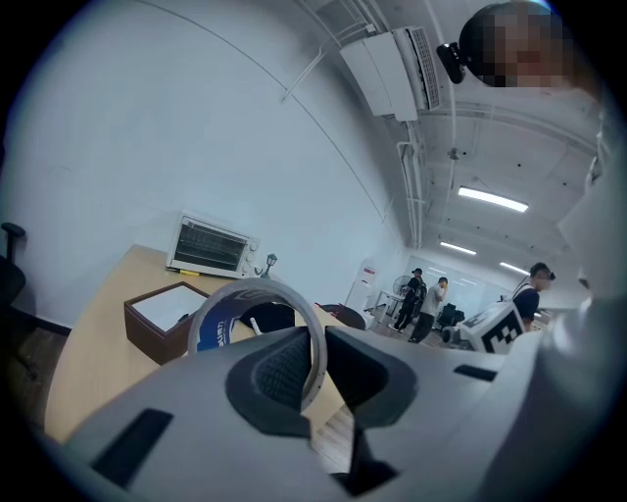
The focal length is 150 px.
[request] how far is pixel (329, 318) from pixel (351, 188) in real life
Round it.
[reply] 1.5 m.
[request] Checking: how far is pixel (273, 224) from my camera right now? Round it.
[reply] 1.1 m.
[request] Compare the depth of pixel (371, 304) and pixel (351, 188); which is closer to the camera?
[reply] Pixel (351, 188).
